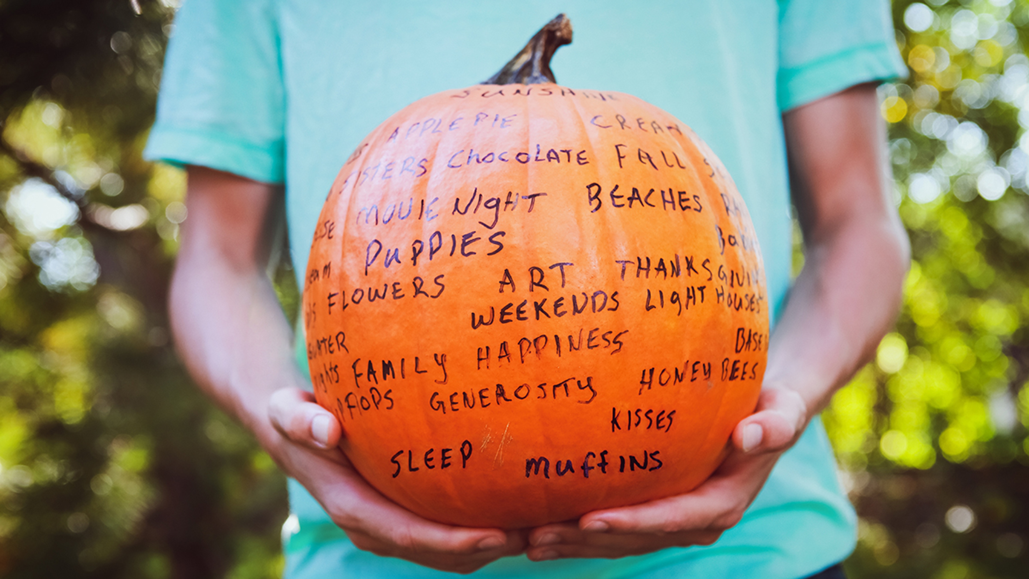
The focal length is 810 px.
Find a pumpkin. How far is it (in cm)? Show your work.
Pixel: (533, 303)
Endpoints: (307, 328), (764, 278)
Size in the image = sqrt((764 - 307)^2 + (328 - 278)^2) = 460 px
Actual size: about 24.0 cm
Distance from the camera = focal length * actual size / size in the image = 810 * 24.0 / 460 = 42.3 cm
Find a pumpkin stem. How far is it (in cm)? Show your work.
Pixel: (536, 56)
Endpoints: (483, 84), (571, 21)
Size in the image = sqrt((571 - 483)^2 + (84 - 21)^2) = 108 px
Actual size: about 6.5 cm
Distance from the camera = focal length * actual size / size in the image = 810 * 6.5 / 108 = 48.8 cm
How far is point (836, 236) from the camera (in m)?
0.619
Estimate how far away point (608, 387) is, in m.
0.406
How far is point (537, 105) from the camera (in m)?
0.451
